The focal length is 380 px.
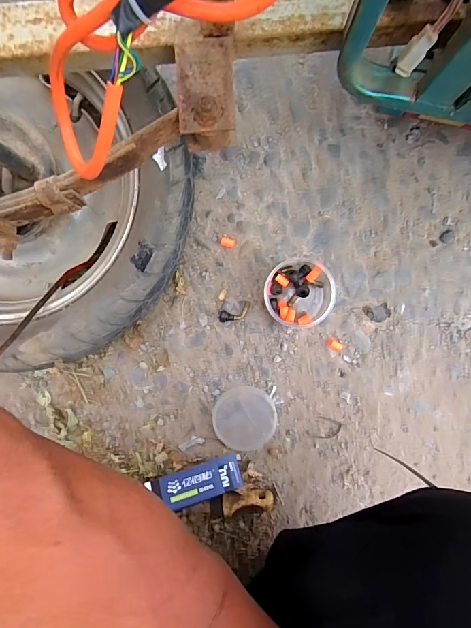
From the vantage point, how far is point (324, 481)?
50.5 cm

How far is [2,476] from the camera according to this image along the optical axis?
0.494 feet

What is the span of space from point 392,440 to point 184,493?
0.274 metres

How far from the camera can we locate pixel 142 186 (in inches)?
16.46

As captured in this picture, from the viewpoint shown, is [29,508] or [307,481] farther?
[307,481]

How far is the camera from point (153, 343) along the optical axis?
1.647 ft

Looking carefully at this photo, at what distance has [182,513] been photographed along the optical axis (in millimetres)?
493

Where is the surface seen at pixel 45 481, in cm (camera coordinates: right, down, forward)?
(-8.1, 7.1, 16.3)

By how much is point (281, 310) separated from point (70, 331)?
0.250 m

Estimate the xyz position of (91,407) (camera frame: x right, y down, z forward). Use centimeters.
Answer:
(-19.3, 12.5, 51.2)

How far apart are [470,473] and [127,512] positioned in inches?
18.94

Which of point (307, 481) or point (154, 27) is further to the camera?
point (307, 481)

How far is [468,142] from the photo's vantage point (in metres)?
0.485

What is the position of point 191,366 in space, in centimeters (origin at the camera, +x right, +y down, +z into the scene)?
(-5.8, 6.8, 50.1)

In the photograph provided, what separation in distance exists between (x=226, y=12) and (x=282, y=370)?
38.8cm

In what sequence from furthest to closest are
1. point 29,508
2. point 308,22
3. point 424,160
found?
point 424,160
point 308,22
point 29,508

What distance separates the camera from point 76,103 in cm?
44.7

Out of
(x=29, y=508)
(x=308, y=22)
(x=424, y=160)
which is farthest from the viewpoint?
(x=424, y=160)

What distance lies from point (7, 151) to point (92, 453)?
369 mm

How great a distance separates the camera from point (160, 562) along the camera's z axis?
0.626 ft

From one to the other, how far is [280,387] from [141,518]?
326mm

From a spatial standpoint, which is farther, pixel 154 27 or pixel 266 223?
pixel 266 223

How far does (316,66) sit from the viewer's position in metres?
0.493
